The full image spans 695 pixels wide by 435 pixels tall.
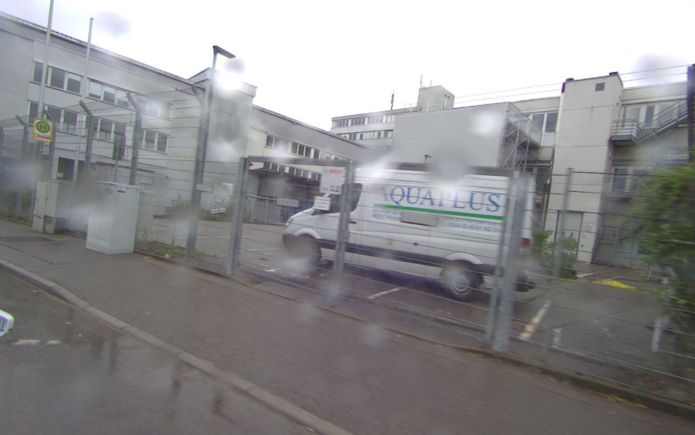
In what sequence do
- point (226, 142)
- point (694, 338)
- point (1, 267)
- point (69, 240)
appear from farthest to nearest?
point (226, 142) > point (69, 240) > point (1, 267) > point (694, 338)

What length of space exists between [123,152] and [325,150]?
44.8 metres

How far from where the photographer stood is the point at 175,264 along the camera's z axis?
24.3 feet

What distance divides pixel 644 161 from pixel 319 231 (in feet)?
20.0

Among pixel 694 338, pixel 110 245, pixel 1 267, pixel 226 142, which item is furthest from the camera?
pixel 226 142

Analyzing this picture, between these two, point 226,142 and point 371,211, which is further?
point 226,142

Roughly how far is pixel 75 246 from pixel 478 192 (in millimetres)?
9474

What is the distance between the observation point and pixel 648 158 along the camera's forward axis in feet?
13.2

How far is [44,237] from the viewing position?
9672mm

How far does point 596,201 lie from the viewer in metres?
23.4

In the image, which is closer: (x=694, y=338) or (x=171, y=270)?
(x=694, y=338)

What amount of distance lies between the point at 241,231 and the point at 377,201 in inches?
118

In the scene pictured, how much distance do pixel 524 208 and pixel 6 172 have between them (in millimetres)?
17553

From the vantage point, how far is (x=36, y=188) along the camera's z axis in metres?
11.9

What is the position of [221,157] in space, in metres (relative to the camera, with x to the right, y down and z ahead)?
(-14.53, -7.66, 40.76)

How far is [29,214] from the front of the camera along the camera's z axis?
39.4ft

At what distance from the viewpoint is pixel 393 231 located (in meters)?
7.69

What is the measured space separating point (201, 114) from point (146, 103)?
6.38ft

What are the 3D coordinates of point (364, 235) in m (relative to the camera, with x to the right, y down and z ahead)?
(0.35, 0.17, 7.97)

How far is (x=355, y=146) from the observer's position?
537 centimetres

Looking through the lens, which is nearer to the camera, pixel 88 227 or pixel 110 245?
pixel 110 245

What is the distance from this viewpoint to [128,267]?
22.3 ft

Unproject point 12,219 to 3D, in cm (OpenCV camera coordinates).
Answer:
(-1202, -26, 1276)
